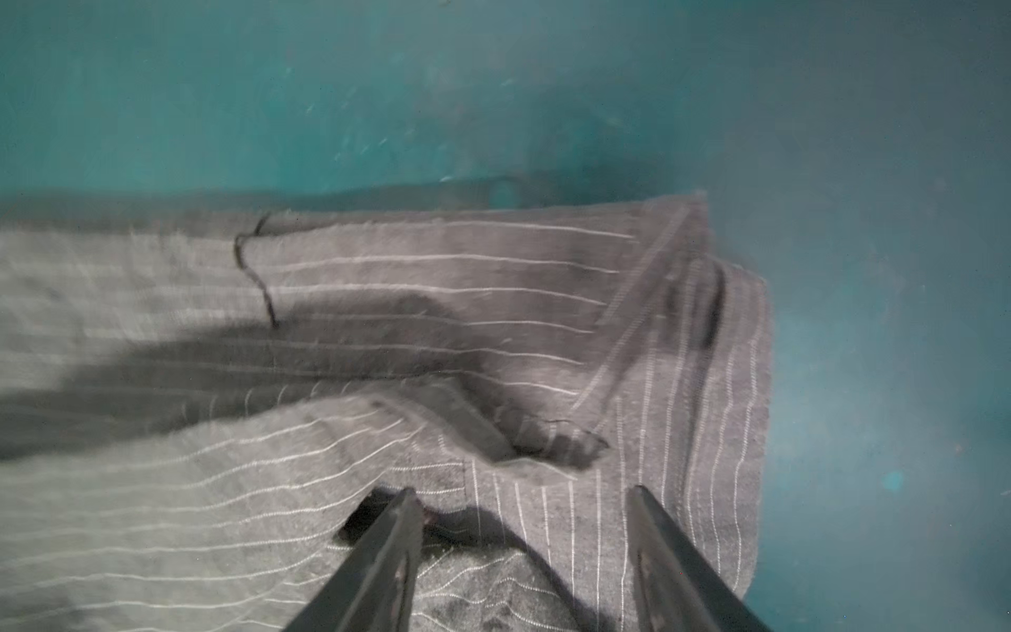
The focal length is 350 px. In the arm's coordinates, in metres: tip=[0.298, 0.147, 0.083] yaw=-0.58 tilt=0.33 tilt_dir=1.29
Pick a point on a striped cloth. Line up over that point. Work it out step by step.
Striped cloth: pixel (517, 363)
Where the gripper would land: (518, 426)
Gap right in the image ≈ -0.001 m
Gap up in the image ≈ 0.023 m
Image right, in the arm's axes = (cos(yaw), sin(yaw)) = (cos(-0.58), sin(-0.58)) = (0.836, -0.548)
Image up, in the arm's axes = (-sin(yaw), cos(yaw)) = (0.548, 0.836)
Move = gap right · image right + gap up · image up = -0.001 · (0.836, -0.548) + 0.023 · (0.548, 0.836) = (0.012, 0.020) m
Target = tip + move = (0.298, 0.147) + (0.012, 0.020) = (0.310, 0.167) m
Distance to move = √(0.012² + 0.020²) = 0.023 m
Already lined up (within 0.02 m)? 0.023 ≥ 0.02, so no
